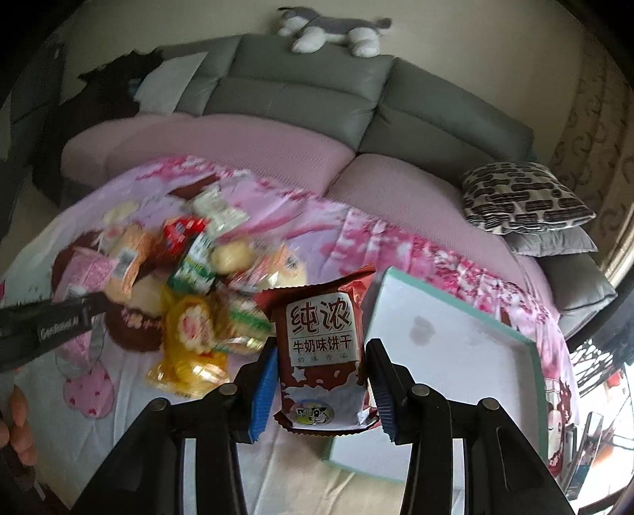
(1) Is it more than 20 centimeters from the camera to point [231, 223]?
Solution: yes
(2) Judging by depth only, is point [212, 170] nearer to the viewer than point [422, 116]?
Solution: yes
(3) I'd like the distance from the camera to point [342, 445]. Report lengths in centimeters.
Solution: 16.9 centimeters
(4) distance point [231, 223] and point [336, 89]
Report lengths in centimeters.
Solution: 90.8 centimeters
(5) Camera distance of point [450, 282]? Report lengths in centimeters.
Solution: 35.6 centimeters
(6) Less than 20 centimeters from the camera: is that where point [354, 412] is?
Solution: yes
(7) Quick one: depth of point [336, 89]? Report lengths in centimeters.
Solution: 81.0 centimeters
